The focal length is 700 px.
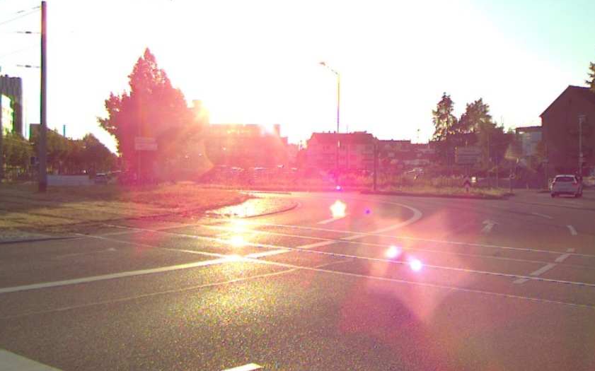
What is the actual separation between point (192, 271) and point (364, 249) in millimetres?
3565

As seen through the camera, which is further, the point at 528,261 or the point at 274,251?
the point at 274,251

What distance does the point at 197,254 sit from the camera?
10.5 meters

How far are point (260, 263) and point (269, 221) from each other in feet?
20.8

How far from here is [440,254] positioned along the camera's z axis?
1102cm

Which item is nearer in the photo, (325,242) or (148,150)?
(325,242)

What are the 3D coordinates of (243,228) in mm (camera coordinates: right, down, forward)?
(-1110, 847, 14488)

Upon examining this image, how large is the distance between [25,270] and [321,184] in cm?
4982

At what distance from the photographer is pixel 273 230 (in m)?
14.0

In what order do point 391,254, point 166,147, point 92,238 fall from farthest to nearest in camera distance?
point 166,147
point 92,238
point 391,254

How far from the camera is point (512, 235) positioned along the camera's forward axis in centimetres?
1390

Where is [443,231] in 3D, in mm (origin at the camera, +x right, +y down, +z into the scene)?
(3056, 918, 14469)

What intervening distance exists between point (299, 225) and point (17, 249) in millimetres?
6116

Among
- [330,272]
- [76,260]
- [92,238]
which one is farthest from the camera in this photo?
[92,238]

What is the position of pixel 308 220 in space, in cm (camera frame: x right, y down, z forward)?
(28, 81, 1683)

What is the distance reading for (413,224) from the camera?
16.0 meters

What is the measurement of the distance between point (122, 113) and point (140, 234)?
212 feet

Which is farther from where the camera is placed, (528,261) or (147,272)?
(528,261)

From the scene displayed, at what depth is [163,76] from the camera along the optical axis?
7799 cm

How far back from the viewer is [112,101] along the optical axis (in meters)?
78.4

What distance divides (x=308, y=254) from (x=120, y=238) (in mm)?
3627

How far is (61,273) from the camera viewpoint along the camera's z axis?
874 cm

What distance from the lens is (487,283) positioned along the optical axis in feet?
28.3
